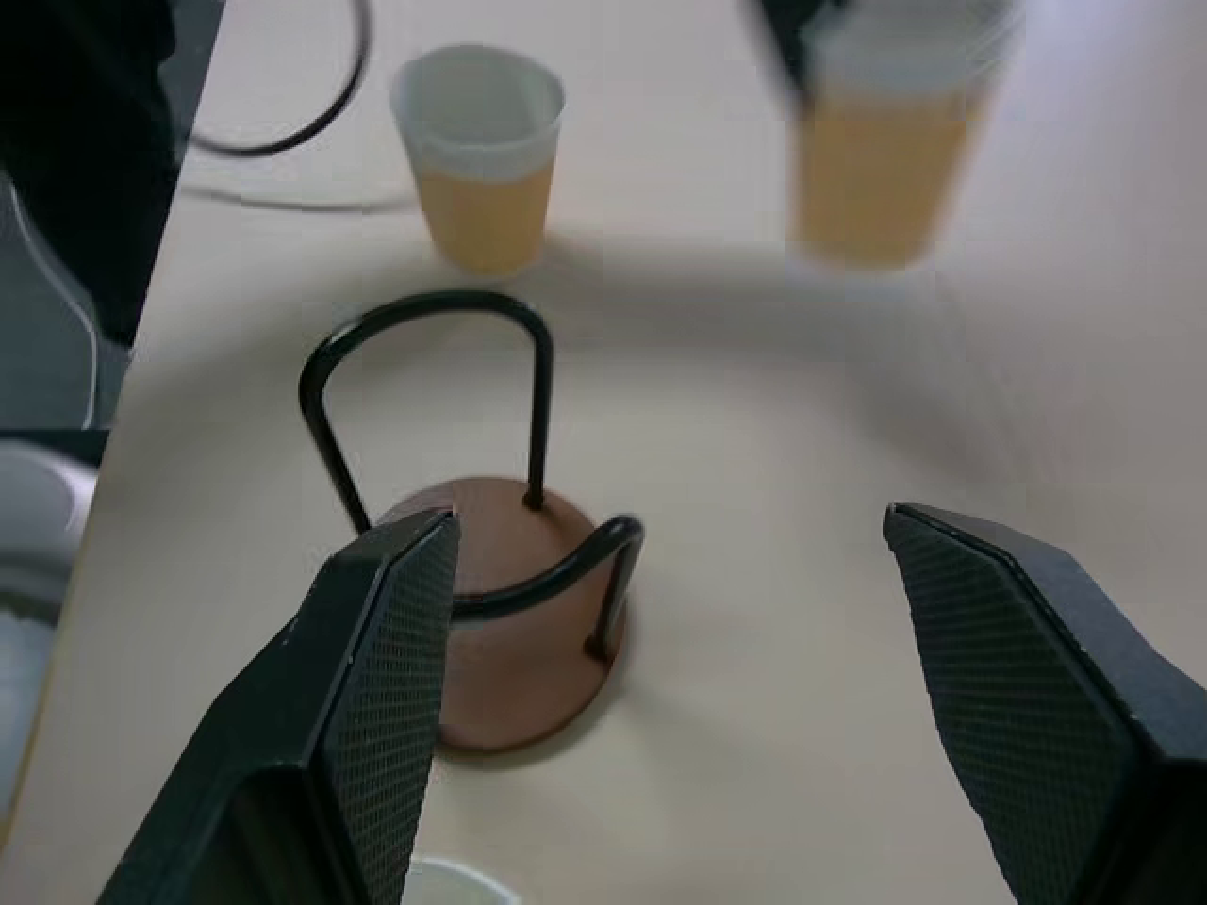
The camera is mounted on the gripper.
Does the cup near column 476, row 108 stretch wider than 4 cm?
(a) No
(b) Yes
(b)
How long is it, the cup near column 476, row 108?
(a) 9 cm
(b) 15 cm
(a)
How far does the cup near column 476, row 108 lie from the point of view of this shot?
(a) 138 cm
(b) 34 cm
(c) 68 cm
(d) 278 cm
(b)
